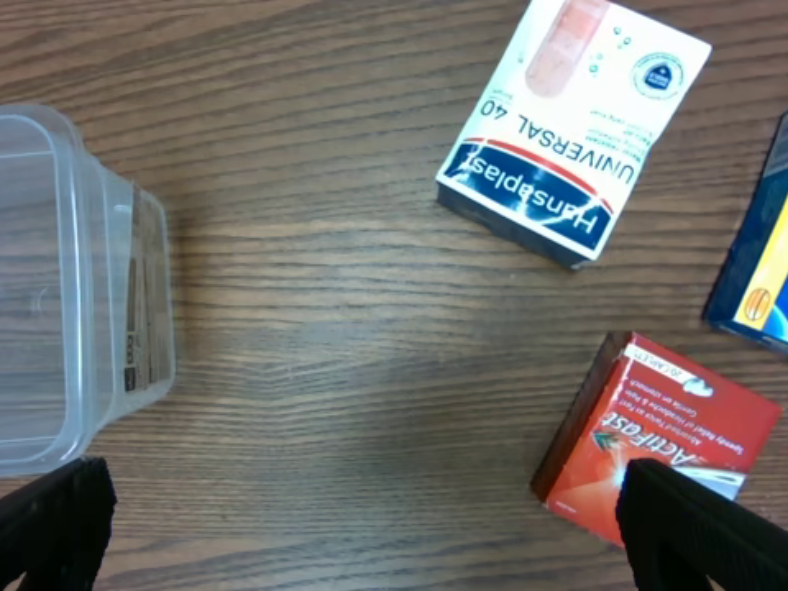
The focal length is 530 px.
- jaw tips to the red caplet box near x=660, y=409 forward along the tool axis: 0.116m
- forward fingertip travel left to the container near x=7, y=311: 0.190m
- L/R of the container near x=7, y=311 w.r.t. gripper: left
